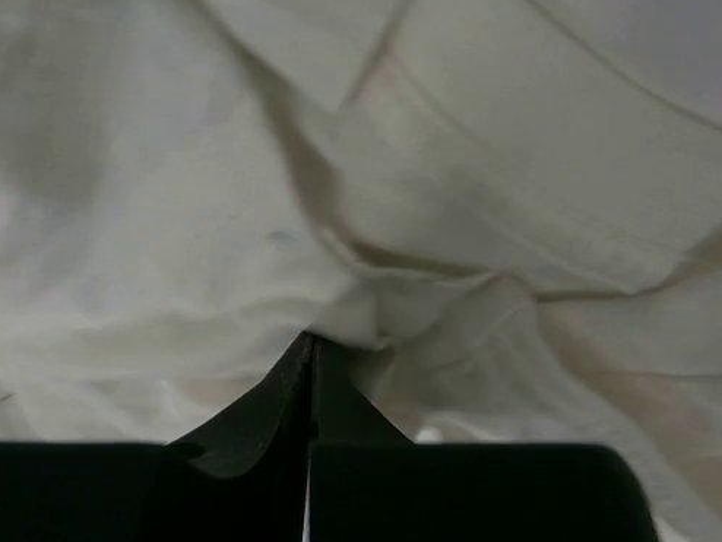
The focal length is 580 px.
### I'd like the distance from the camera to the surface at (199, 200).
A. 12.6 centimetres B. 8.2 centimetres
A

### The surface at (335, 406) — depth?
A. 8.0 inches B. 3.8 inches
B

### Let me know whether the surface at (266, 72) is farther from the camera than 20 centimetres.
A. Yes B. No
B

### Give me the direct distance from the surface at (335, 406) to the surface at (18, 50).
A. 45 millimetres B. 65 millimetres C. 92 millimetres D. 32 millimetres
C

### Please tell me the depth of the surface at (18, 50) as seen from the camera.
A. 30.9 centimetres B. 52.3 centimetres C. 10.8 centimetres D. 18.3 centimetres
C

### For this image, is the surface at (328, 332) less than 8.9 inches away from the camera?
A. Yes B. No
A

